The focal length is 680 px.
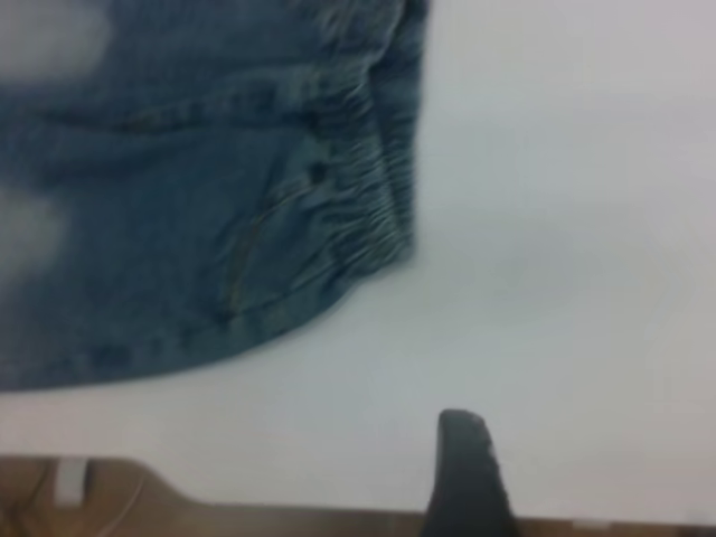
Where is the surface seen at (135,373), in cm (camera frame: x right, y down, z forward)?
(-14.5, 6.7, 45.9)

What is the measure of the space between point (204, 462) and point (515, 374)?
0.201 meters

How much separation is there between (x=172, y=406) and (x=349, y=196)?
0.183 m

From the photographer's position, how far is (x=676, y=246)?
1.294 ft

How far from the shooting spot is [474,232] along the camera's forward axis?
42.9cm

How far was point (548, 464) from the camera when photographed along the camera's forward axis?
0.381m

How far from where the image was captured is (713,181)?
1.304 feet

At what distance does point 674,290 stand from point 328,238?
0.699ft

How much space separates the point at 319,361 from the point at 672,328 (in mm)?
208

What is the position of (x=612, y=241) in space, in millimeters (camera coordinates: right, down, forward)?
(154, -19, 405)

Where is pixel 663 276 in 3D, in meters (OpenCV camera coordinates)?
(0.178, 0.002, 0.392)

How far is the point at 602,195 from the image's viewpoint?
0.413 m

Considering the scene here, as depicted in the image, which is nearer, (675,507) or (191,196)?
(675,507)

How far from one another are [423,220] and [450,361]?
93 mm

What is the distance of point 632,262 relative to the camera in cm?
39.9

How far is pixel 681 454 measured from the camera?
36.6 centimetres

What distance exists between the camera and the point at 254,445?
0.427 m

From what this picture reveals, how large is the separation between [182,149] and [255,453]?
0.762 feet

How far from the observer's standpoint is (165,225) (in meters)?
0.493
